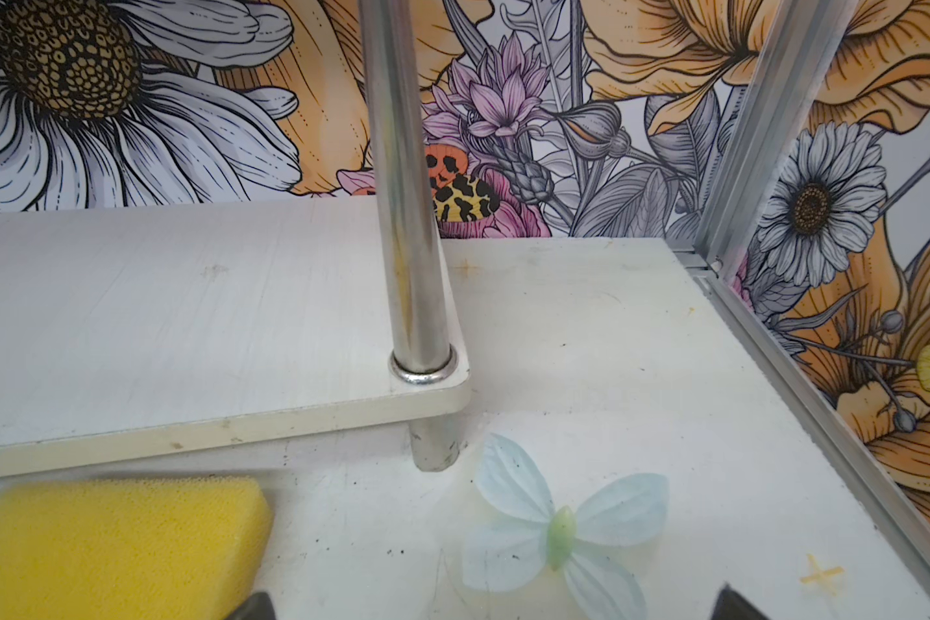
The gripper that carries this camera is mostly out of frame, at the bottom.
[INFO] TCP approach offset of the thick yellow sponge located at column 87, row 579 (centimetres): 5.2
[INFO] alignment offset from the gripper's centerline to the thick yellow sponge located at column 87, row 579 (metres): left by 0.159, then down by 0.059
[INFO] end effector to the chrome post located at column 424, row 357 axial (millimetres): 108
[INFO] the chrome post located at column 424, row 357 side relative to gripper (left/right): left
